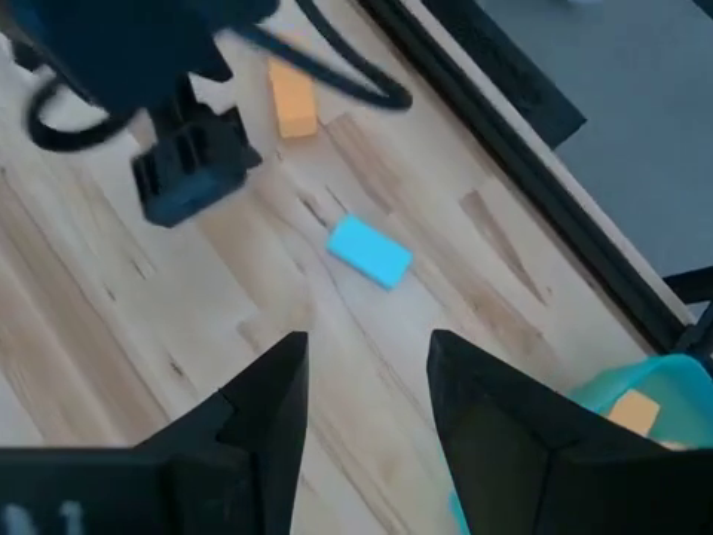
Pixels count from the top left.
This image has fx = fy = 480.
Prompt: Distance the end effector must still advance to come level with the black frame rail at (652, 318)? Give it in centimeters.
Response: about 23.6 centimeters

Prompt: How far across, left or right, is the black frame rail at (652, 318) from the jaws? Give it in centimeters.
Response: right: 24.2 centimeters

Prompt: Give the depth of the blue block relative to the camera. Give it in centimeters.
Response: about 36.5 centimeters

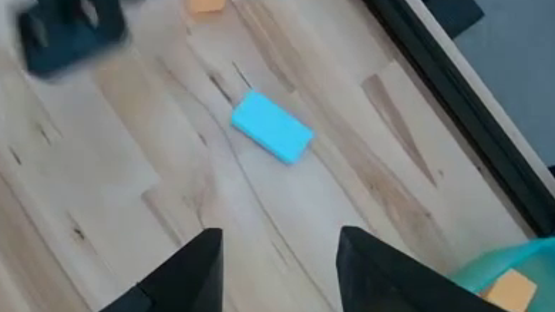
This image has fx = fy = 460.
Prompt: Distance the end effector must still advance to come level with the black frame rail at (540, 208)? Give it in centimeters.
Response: about 24.2 centimeters

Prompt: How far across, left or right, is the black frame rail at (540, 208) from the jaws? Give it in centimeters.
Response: right: 23.4 centimeters

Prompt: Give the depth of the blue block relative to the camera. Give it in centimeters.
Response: about 36.1 centimeters

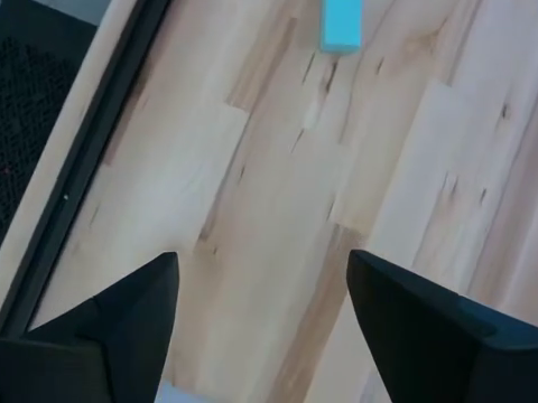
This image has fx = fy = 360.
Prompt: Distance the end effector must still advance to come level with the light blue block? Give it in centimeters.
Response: about 22.9 centimeters

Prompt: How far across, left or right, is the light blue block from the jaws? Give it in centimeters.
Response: right: 8.1 centimeters

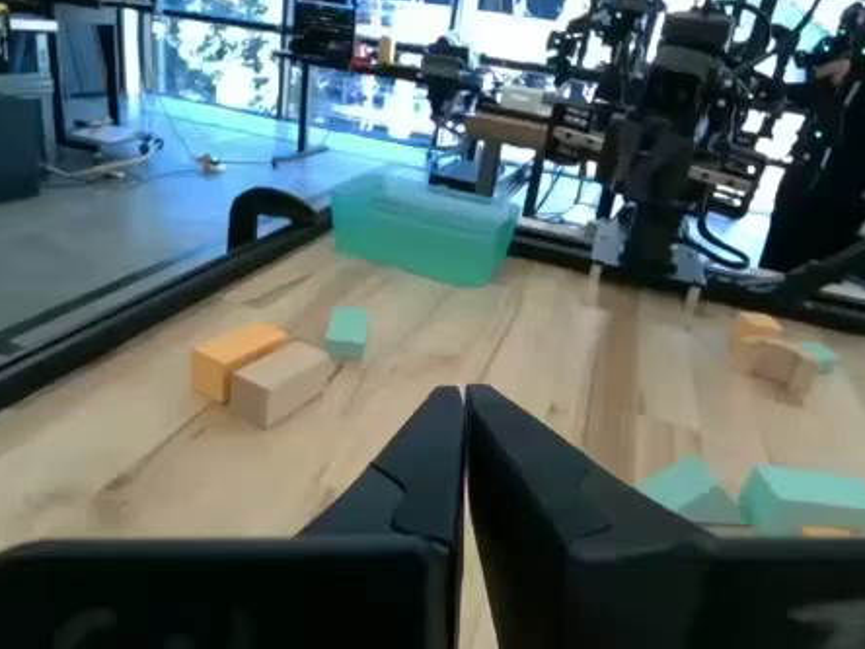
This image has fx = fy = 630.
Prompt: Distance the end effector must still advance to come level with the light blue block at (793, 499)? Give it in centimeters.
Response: about 18.8 centimeters

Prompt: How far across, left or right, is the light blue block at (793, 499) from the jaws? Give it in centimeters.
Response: right: 20.1 centimeters

